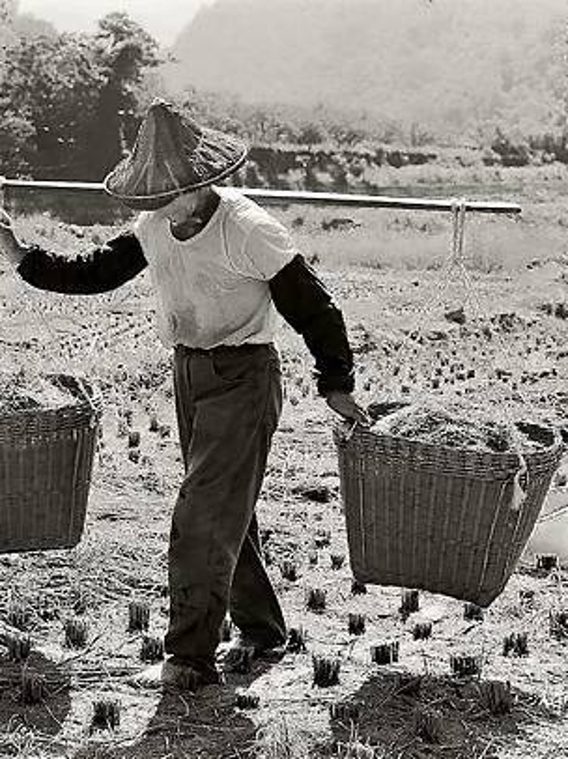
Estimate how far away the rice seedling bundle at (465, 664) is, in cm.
546.9
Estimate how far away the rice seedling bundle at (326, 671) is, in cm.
539.8
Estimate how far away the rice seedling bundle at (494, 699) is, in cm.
514.5
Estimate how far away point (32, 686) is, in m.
5.273
